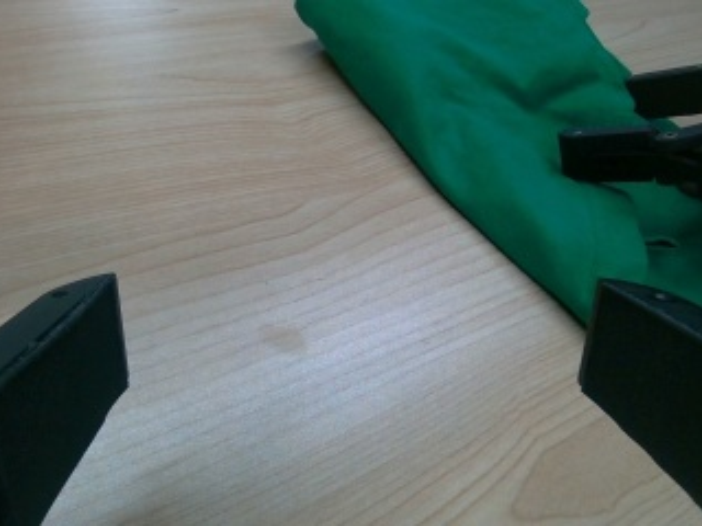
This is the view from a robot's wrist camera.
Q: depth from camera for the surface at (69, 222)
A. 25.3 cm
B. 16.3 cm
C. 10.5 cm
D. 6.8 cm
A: B. 16.3 cm
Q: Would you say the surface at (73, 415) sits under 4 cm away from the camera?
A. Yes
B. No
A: B. No
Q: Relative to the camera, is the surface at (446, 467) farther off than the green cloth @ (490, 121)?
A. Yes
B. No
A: B. No
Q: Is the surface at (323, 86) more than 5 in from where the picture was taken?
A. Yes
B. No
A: A. Yes
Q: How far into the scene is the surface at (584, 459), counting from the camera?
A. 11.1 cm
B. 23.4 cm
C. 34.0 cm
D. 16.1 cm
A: D. 16.1 cm
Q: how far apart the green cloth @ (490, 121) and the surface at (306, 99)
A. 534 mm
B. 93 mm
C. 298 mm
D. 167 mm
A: B. 93 mm
